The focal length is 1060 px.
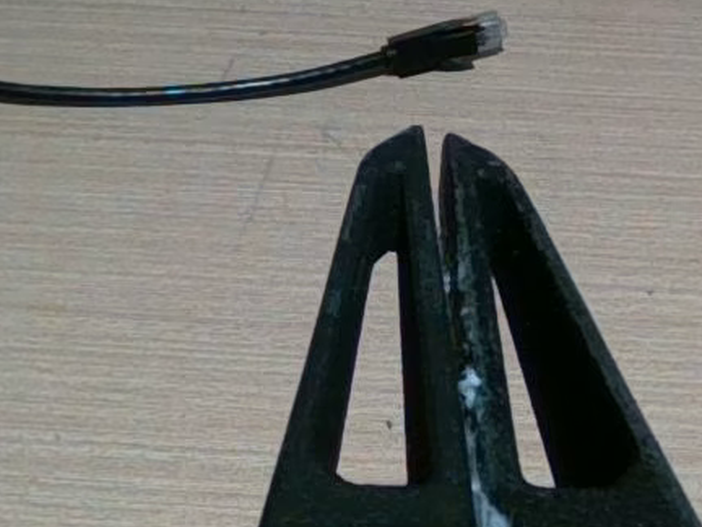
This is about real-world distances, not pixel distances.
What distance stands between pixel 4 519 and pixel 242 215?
11.6 cm

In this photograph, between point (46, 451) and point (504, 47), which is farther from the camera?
point (504, 47)

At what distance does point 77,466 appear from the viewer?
274mm

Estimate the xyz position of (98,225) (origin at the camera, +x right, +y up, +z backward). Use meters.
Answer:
(-0.079, 0.012, -0.327)

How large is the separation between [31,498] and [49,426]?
0.81 inches

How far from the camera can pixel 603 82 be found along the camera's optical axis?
380 mm

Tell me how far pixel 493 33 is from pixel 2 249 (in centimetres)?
18.6

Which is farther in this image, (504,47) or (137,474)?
(504,47)

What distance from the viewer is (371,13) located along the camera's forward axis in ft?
1.326

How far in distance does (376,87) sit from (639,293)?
0.397 feet

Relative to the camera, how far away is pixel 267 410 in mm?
286

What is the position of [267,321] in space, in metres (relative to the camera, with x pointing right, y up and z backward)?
(-0.024, -0.016, -0.305)

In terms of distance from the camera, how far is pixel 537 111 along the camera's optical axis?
370 mm

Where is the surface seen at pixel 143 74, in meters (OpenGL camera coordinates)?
(-0.075, 0.068, -0.376)

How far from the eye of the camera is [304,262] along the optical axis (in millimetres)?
319

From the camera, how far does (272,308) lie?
1.009 ft

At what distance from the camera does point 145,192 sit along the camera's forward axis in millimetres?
337

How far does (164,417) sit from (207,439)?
14 millimetres

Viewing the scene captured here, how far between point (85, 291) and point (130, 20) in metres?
0.131

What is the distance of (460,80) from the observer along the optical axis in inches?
14.94
